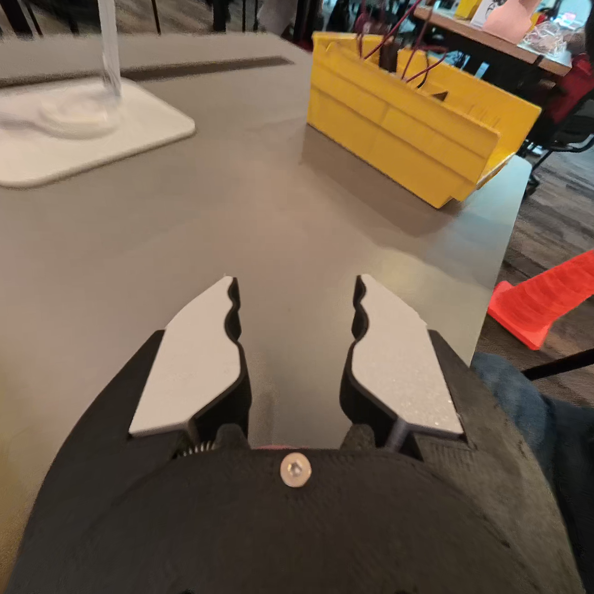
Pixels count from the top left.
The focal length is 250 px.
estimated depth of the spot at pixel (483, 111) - 40.5 cm.
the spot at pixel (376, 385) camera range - 7.0 cm.
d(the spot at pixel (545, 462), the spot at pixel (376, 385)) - 24.6 cm.
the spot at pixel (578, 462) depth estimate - 18.6 cm.
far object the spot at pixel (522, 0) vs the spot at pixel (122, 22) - The spot at pixel (122, 22).
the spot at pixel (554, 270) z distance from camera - 106.3 cm.
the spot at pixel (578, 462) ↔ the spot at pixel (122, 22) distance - 413.1 cm.
